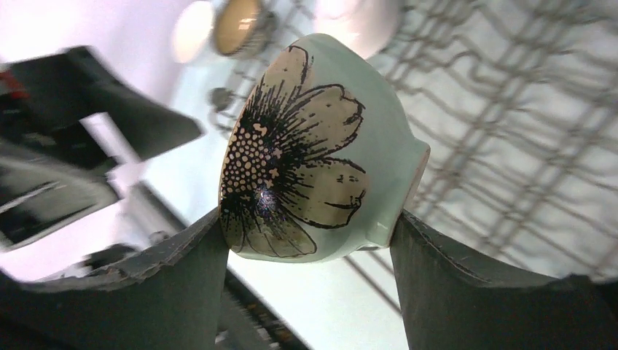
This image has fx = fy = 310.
| the point at x=346, y=49 compared to the point at x=418, y=283, nearer | The point at x=418, y=283. |
| the point at x=388, y=40 z-depth | 15 inches. |
| the point at x=388, y=40 distance from the point at x=270, y=310 | 15 inches. |
| camera-to-point at x=270, y=310 distance | 17 inches. |
| camera distance difference the point at x=212, y=203 vs the point at x=11, y=91 | 13 inches. |
| the point at x=418, y=283 → the point at x=11, y=91 length | 11 inches. |
| Distance (the point at x=90, y=117, the point at x=212, y=203) | 13 inches. |
| lens-to-point at x=90, y=117 distance | 10 inches. |
